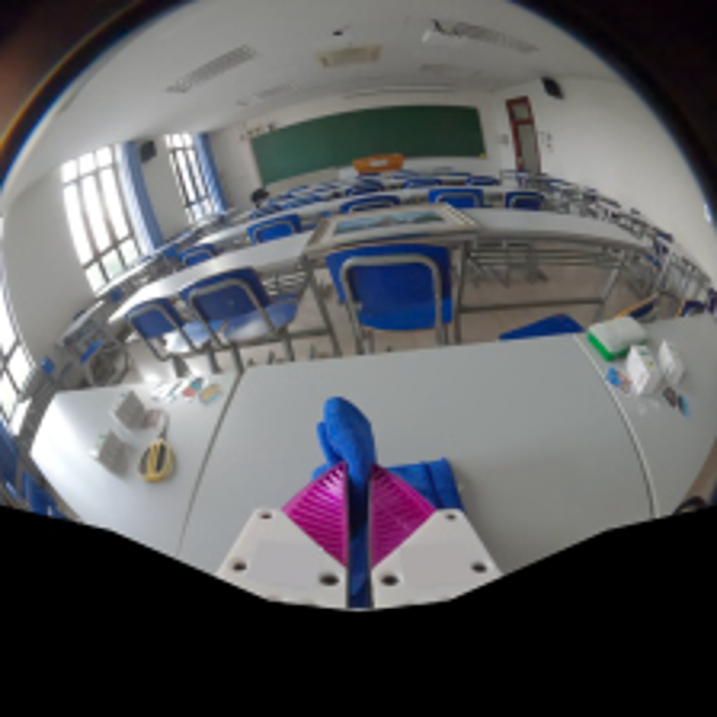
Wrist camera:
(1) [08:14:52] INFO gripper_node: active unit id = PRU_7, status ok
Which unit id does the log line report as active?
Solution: PRU_7
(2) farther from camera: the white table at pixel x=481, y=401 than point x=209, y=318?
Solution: No
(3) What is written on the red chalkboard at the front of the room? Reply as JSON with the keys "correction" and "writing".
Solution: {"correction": "The board at the front is green, not red.", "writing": "none that can be made out"}
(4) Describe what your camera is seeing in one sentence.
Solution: A gripper with magenta fingers holds a piece of blue cloth over a pale table in a classroom with rows of desks and chairs.
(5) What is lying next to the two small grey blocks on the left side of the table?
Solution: A roll or loop of something yellow is next to them.
